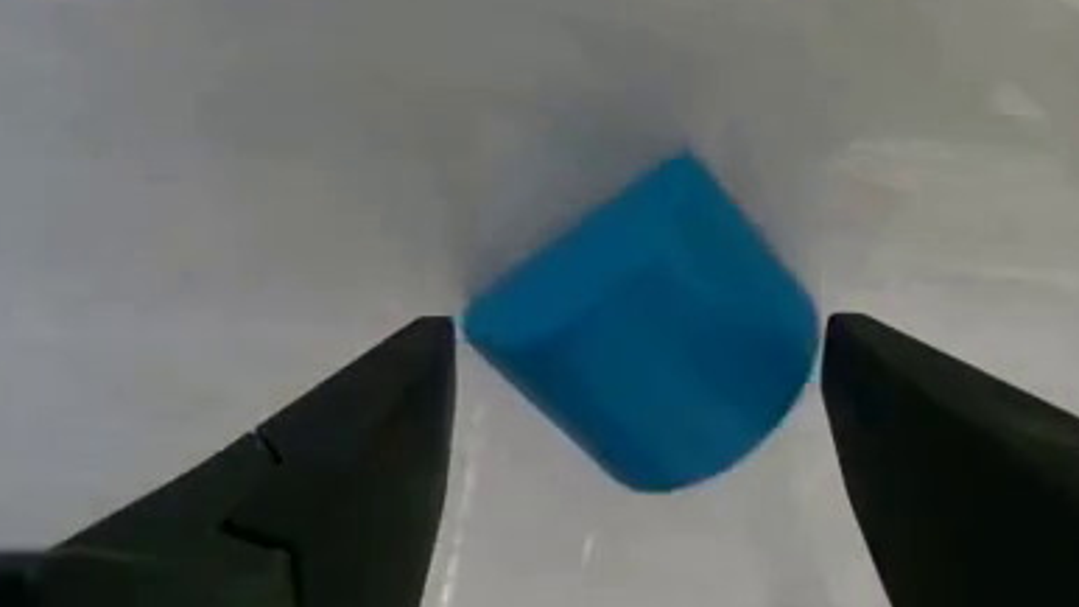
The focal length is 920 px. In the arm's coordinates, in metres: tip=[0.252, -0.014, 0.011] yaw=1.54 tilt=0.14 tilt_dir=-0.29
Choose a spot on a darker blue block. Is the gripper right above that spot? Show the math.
Darker blue block: pixel (641, 353)
Spot straight below the gripper: (665, 351)
Offset right in the picture ≈ -0.003 m
Offset up in the picture ≈ -0.001 m
Picture right, in the arm's axes = (cos(yaw), sin(yaw)) = (cos(1.54), sin(1.54)) = (0.031, 1.000)
Picture up, in the arm's axes = (-sin(yaw), cos(yaw)) = (-1.000, 0.031)
Move = offset right × picture right + offset up × picture up = -0.003 × (0.031, 1.000) + (-0.001) × (-1.000, 0.031) = (0.001, -0.003) m
New position = tip + move = (0.252, -0.014) + (0.001, -0.003) = (0.253, -0.017) m
Distance to move = √(0.001² + (-0.003)²) = 0.003 m
Lined up (within 0.02 m)? 0.003 < 0.02, so yes
